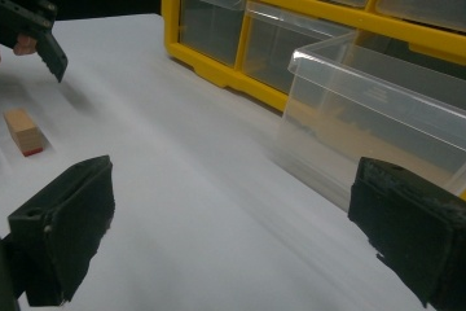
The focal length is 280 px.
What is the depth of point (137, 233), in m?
0.180
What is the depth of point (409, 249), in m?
0.068
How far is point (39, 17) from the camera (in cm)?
23.9
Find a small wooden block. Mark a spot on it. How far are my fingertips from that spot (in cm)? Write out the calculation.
Where the fingertips would meet: at (225, 171), depth: about 11.2 cm
Small wooden block: at (22, 128), depth: about 21.2 cm
Forward = object depth - fingertip depth = 21.2 - 11.2 = 10.0 cm
Right of the fingertips: about -14.6 cm
Down from the fingertips: about -2.6 cm
Distance = sqrt(forward^2 + right^2 + down^2) = sqrt(10.0^2 + (-14.6)^2 + (-2.6)^2) = 17.9 cm
